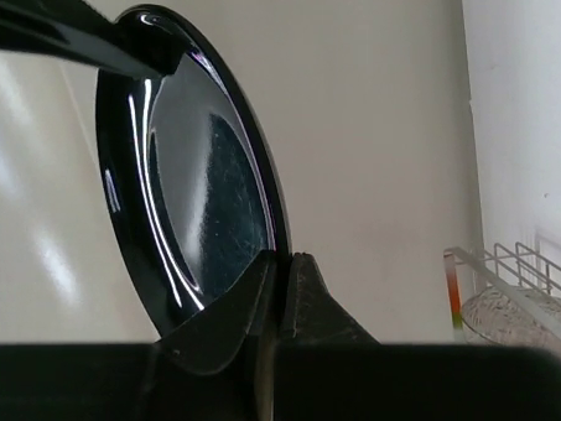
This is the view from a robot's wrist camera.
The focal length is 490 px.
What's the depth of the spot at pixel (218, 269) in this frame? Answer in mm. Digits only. 202
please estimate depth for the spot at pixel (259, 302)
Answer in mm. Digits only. 100
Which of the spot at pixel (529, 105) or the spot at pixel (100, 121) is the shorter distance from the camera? spot at pixel (100, 121)
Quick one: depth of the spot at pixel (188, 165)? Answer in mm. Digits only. 203
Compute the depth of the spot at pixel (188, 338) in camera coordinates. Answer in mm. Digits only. 81
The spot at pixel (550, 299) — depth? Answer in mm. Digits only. 512
